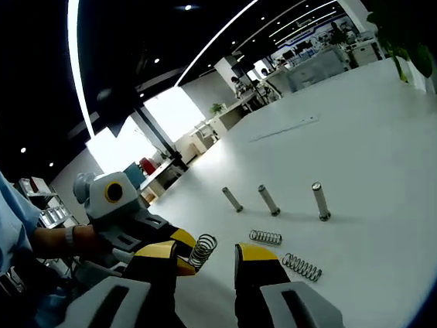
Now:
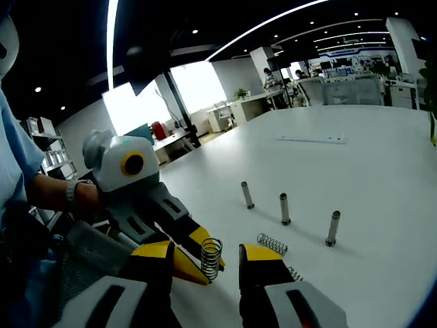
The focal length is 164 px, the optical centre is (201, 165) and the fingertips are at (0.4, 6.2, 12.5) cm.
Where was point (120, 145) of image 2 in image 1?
[100, 179]
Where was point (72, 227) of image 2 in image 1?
[79, 268]
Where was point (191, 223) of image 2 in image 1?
[171, 228]
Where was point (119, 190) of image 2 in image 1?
[107, 216]
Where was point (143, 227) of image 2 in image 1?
[131, 239]
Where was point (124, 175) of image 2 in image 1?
[109, 202]
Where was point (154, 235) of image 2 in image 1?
[140, 243]
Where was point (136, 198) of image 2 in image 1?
[122, 221]
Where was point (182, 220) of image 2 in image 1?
[164, 228]
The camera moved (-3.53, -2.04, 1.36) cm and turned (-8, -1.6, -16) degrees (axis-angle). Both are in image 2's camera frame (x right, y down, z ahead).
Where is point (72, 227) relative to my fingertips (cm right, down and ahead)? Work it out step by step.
Same point in image 1: (79, 268)
Lens distortion: too large to triangulate
Depth by eye ≈ 20.8 cm
Right of the camera ≈ -22.8 cm
Down from the camera ≈ 11.1 cm
From the fingertips = (right, down, depth) − fingertips = (-22.8, 11.1, 20.8) − (0.4, 6.2, 12.5) = (-23.2, 4.9, 8.3) cm
Between the fingers? no
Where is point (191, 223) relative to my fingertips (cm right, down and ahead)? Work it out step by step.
Same point in image 1: (171, 228)
Lens distortion: too large to triangulate
Depth by eye ≈ 16.3 cm
Right of the camera ≈ -1.0 cm
Down from the camera ≈ 6.1 cm
From the fingertips = (right, down, depth) − fingertips = (-1.0, 6.1, 16.3) − (0.4, 6.2, 12.5) = (-1.4, -0.1, 3.8) cm
Between the fingers? no
